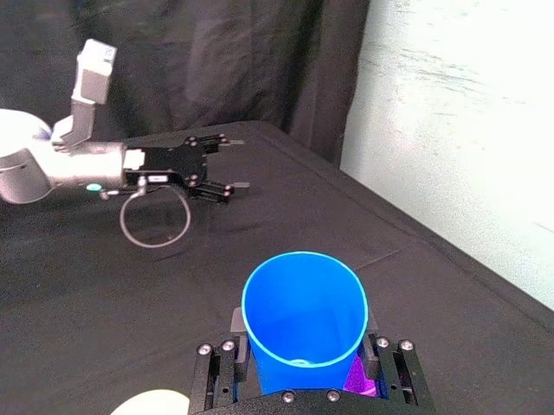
- Estimate the distance from the camera to the point seen at (153, 177). I need it in inches.
- 16.1 inches
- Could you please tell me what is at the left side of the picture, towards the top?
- A robot arm with a gripper
- I'm trying to figure out how much farther back pixel (529, 308) is than pixel (460, 399). Any idea, in inches?
- 3.5 inches
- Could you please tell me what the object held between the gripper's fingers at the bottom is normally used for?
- It is normally used for holding drinks.
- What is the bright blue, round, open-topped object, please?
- A blue cup
- What is the distance between the camera and pixel (48, 397), in inches?
- 11.8 inches
